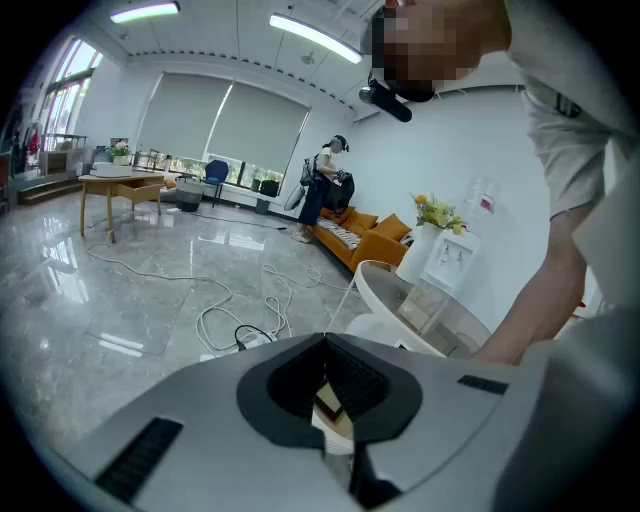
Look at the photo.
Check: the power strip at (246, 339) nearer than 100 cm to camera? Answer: Yes.
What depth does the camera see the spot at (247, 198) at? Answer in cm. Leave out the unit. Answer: 276.3
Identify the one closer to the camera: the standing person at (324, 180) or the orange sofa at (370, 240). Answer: orange sofa
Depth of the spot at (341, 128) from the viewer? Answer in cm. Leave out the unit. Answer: 277.9
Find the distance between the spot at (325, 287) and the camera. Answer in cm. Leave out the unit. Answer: 120.4
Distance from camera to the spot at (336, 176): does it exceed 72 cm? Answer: Yes.
